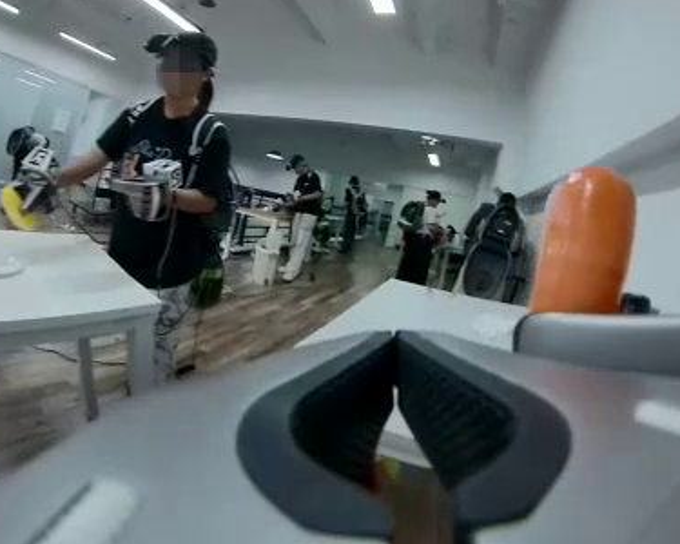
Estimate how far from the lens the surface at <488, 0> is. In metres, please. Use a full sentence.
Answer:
The distance between the lens and the surface at <488, 0> is 1.46 m.
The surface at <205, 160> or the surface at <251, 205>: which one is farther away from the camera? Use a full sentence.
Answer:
Of the surface at <205, 160> and the surface at <251, 205>, the camera is farther from the surface at <251, 205>.
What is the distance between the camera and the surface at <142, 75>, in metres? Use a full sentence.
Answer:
The estimated depth of the surface at <142, 75> from the camera is 3.71 m.
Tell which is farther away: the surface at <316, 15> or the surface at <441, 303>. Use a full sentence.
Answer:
From the camera's viewpoint, the farther of the surface at <316, 15> and the surface at <441, 303> is the surface at <316, 15>.
